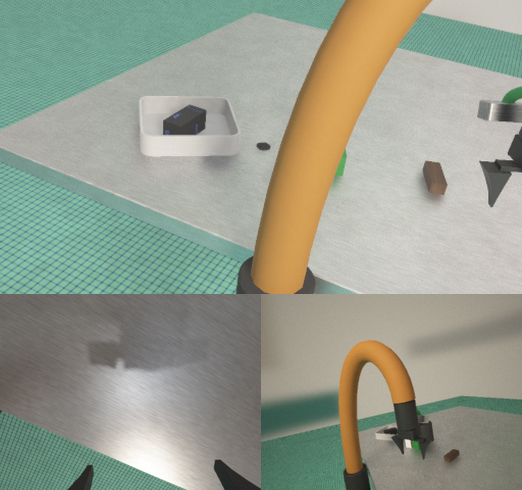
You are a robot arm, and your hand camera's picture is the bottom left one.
Let me check the distance from pixel [126, 353] to pixel [75, 475].
(1) 93.8 cm (2) 66.8 cm (3) 184.8 cm (4) 131.6 cm
(4) 131.6 cm
Can you tell if pixel [126, 353] is more than 14 cm away from the camera?
(1) No (2) Yes
(2) Yes
Need the closer of pixel [19, 448] and pixel [233, 343] to the camera.
(1) pixel [19, 448] (2) pixel [233, 343]
(2) pixel [233, 343]
